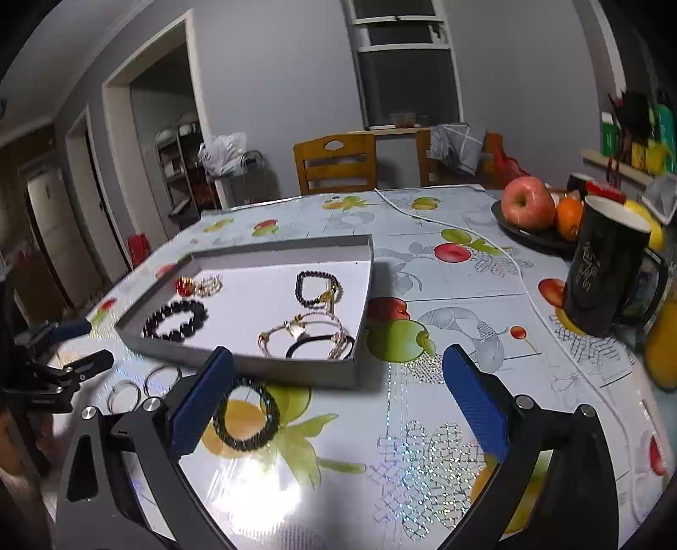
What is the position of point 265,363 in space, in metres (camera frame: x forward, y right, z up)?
(0.175, -0.050, -0.061)

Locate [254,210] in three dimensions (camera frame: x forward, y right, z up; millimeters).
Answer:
(654, -214, 180)

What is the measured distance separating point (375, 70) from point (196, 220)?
2.151 m

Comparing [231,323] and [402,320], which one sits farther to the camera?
[231,323]

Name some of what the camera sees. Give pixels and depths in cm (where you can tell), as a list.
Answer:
- grey tray [262,366]: 17.8 cm
- dark braided bracelet [246,413]

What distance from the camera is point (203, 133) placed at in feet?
4.252

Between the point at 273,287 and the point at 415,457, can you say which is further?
the point at 273,287

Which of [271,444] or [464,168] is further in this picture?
[464,168]

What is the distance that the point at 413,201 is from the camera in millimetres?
519

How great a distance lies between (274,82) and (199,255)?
1.220 m

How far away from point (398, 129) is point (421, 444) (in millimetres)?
1319

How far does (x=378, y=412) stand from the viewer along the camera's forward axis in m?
0.160

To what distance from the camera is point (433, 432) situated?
13.8 centimetres

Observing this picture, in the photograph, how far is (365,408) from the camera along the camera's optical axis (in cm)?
16.4

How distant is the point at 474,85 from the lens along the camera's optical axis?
0.902 m

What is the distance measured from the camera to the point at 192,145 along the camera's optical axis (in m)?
2.072

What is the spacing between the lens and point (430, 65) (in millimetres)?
961

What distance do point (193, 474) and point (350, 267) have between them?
0.278 metres
